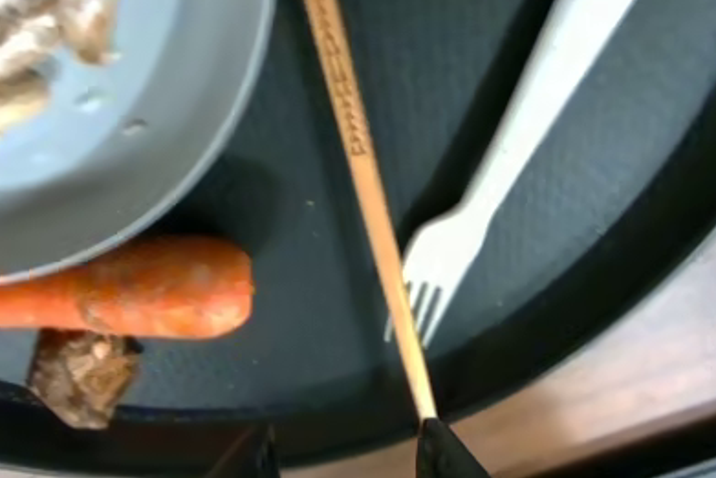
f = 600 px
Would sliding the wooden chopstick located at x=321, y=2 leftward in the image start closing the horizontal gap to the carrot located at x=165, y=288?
Yes

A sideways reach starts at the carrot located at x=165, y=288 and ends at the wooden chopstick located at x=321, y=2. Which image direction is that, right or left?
Right

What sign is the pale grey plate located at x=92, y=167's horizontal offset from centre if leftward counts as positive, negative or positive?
Positive

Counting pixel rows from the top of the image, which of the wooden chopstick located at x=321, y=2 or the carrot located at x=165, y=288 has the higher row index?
The carrot

